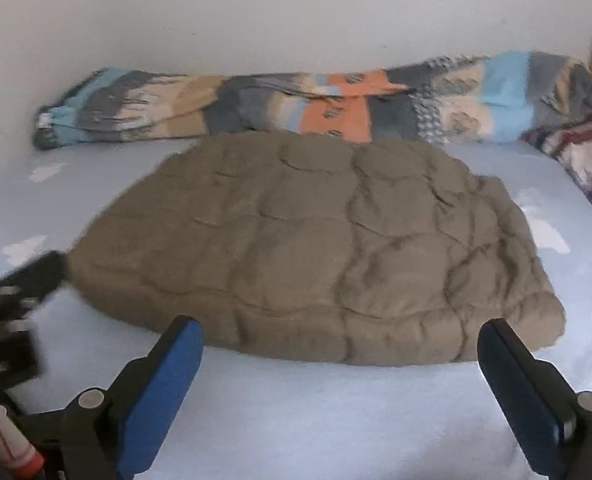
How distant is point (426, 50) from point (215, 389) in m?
1.287

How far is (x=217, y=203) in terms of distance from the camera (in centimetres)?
43.3

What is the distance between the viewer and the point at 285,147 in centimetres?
48.2

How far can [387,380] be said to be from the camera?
12.92 inches

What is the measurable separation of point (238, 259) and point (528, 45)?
1364 millimetres

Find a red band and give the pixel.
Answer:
(30, 465)

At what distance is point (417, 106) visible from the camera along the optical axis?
0.859m

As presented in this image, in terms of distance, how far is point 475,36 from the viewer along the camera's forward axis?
3.637ft

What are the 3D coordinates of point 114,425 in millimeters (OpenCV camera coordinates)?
(-42, 42, 72)

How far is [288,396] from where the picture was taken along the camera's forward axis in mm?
327

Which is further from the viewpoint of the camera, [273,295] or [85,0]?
[85,0]

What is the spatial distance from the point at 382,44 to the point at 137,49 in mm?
989

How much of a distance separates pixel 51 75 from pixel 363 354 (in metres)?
1.314

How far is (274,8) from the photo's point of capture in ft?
3.912

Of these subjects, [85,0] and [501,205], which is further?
[85,0]

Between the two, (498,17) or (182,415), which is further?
(498,17)

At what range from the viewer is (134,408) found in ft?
0.252

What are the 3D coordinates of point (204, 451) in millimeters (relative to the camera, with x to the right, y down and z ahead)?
(-82, 181, 283)
